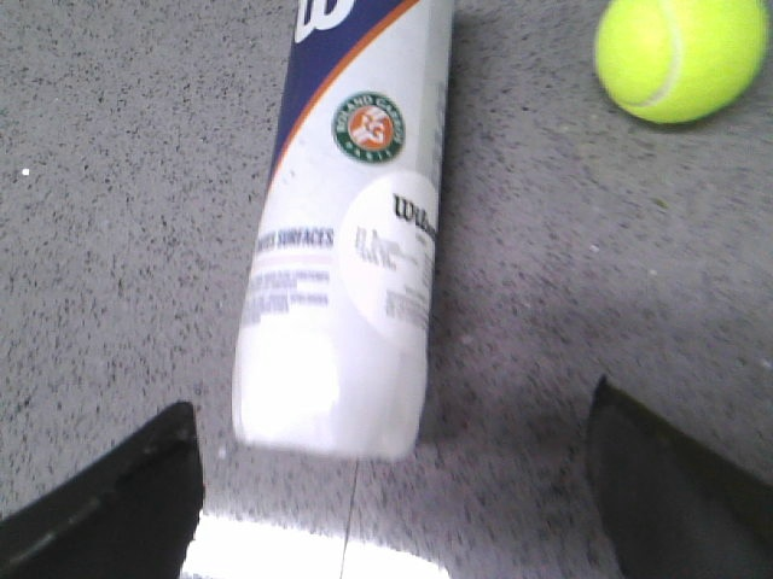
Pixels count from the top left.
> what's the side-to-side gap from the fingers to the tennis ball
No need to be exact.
right by 11 centimeters
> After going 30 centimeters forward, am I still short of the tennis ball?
no
